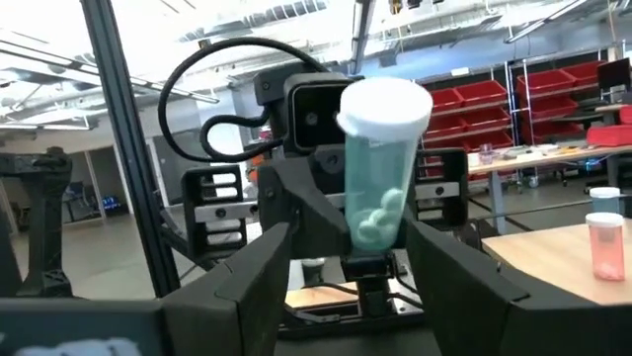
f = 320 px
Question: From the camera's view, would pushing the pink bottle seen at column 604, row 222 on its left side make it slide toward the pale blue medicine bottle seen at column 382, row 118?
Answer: no

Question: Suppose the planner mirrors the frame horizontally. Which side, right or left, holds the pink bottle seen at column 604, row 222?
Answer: left

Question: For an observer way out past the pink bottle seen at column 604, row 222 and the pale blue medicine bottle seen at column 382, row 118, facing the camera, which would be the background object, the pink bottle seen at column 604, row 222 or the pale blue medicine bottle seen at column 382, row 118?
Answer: the pale blue medicine bottle

